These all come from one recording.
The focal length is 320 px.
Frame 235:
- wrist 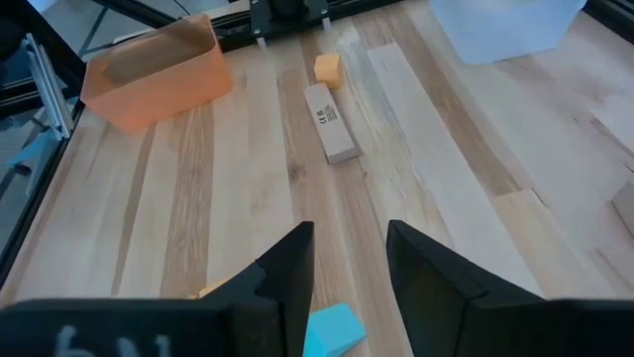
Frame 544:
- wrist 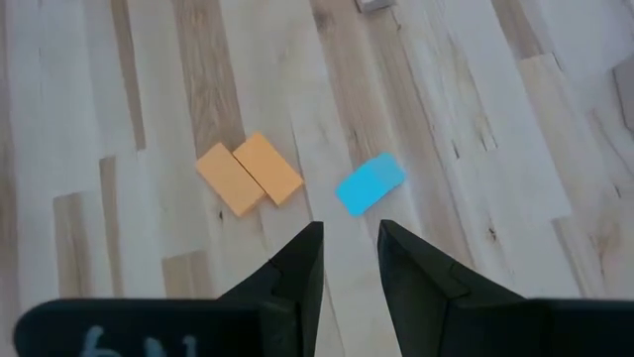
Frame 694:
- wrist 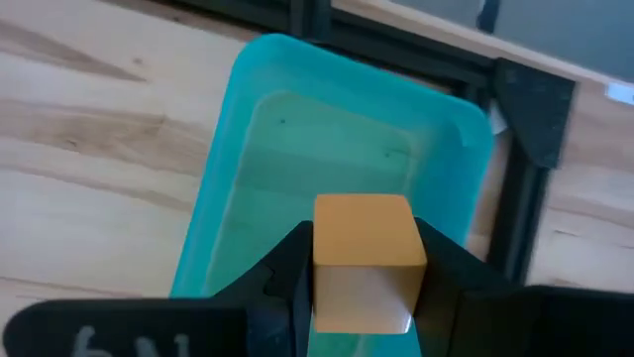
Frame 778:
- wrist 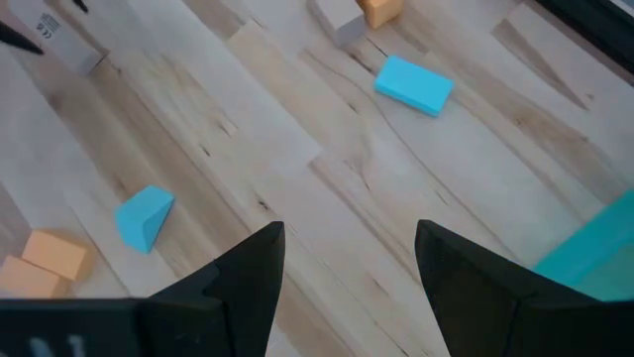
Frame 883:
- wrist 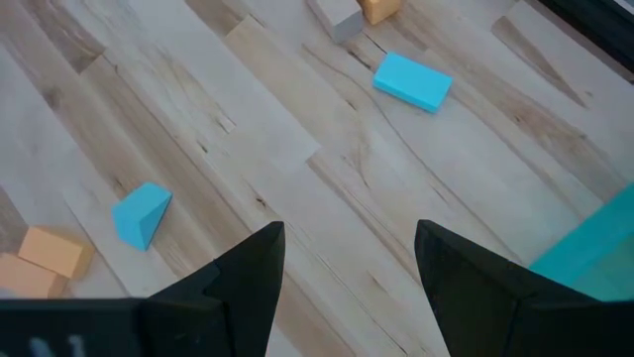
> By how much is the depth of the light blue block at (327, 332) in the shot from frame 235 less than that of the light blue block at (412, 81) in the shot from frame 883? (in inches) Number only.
1.8
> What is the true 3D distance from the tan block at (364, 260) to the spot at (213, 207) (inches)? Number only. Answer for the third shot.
5.5
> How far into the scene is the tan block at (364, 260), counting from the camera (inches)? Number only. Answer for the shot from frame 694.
3.1
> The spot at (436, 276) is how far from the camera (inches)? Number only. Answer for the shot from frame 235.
2.7
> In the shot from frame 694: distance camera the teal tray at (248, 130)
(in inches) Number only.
8.0
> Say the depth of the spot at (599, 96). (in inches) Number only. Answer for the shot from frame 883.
10.4
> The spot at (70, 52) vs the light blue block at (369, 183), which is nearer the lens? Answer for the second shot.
light blue block at (369, 183)
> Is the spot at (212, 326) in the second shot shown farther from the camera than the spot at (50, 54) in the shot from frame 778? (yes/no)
no
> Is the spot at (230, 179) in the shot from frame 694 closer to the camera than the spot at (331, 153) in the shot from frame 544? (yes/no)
yes
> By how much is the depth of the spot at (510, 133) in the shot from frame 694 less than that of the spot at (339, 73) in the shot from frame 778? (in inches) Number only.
2.7
